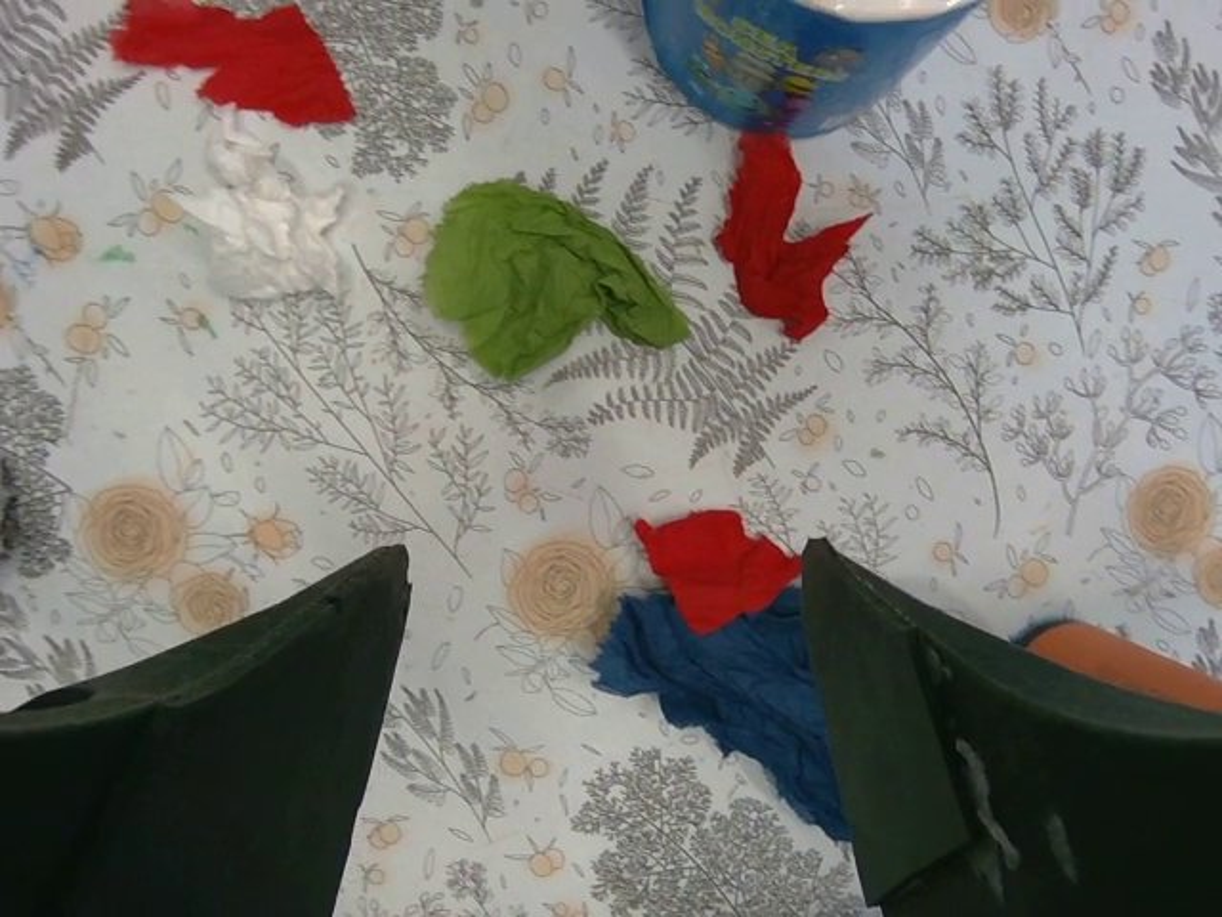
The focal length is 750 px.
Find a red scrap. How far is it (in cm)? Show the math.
Position in the image: (716, 566)
Edge pixels: (701, 512), (751, 613)
Span in the image = sqrt((751 - 701)^2 + (613 - 512)^2) = 113 px
True span ≈ 4.4 cm
Distance from the camera = focal length * true span / span in the image = 750 * 4.4 / 113 = 29.2 cm
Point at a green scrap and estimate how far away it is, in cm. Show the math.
Position in the image: (537, 277)
Edge pixels: (472, 355), (608, 232)
Span in the image = sqrt((608 - 472)^2 + (355 - 232)^2) = 183 px
True span ≈ 6.8 cm
Distance from the camera = focal length * true span / span in the image = 750 * 6.8 / 183 = 27.9 cm
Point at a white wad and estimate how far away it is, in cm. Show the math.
Position in the image: (270, 213)
Edge pixels: (210, 190), (339, 279)
Span in the image = sqrt((339 - 210)^2 + (279 - 190)^2) = 157 px
True span ≈ 5.6 cm
Distance from the camera = focal length * true span / span in the image = 750 * 5.6 / 157 = 26.8 cm
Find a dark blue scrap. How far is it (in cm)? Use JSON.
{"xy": [745, 677], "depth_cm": 29.3}
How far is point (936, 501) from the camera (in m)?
0.32
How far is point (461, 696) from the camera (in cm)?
31.1
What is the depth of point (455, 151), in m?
0.29
